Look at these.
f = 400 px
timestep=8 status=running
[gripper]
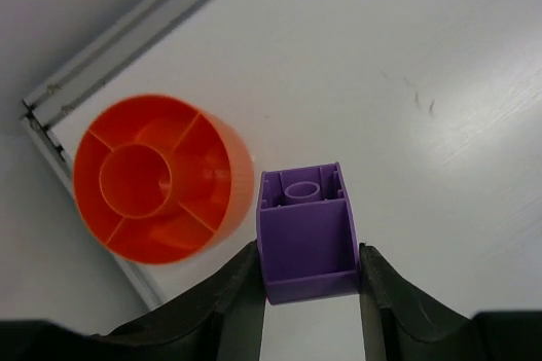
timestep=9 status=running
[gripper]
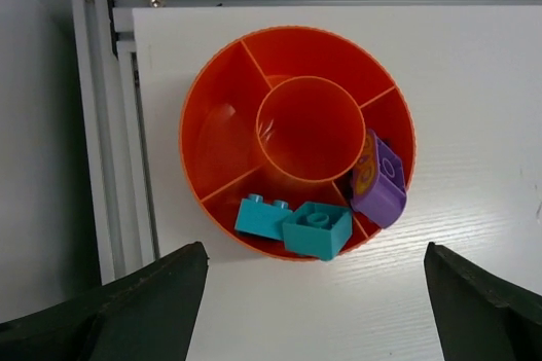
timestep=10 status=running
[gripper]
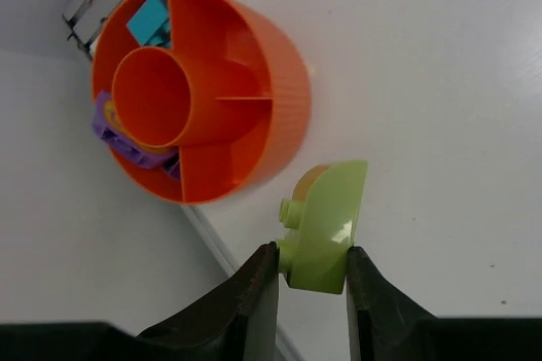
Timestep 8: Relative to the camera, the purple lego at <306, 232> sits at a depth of 13.6 centimeters.
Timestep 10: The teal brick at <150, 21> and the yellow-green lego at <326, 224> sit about 22.2 centimeters from each other.
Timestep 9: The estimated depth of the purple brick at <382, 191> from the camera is 23.1 centimeters.
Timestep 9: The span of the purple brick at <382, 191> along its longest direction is 5.5 centimeters.
